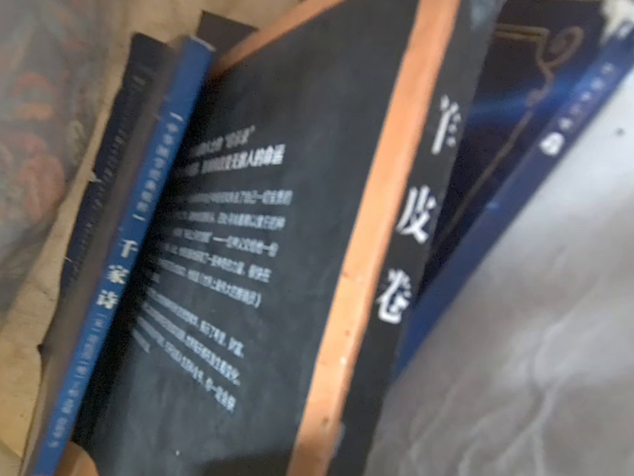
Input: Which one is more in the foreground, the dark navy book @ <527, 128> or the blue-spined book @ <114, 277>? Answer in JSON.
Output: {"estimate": "dark navy book"}
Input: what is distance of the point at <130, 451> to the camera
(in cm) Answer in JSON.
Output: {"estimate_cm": 12.8}
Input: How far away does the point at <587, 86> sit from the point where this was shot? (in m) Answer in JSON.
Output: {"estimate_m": 0.109}
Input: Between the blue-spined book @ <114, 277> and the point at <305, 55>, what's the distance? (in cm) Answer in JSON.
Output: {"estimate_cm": 8.9}
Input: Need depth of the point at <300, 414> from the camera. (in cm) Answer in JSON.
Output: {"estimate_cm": 7.8}
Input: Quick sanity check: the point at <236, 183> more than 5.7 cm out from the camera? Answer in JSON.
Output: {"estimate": true}
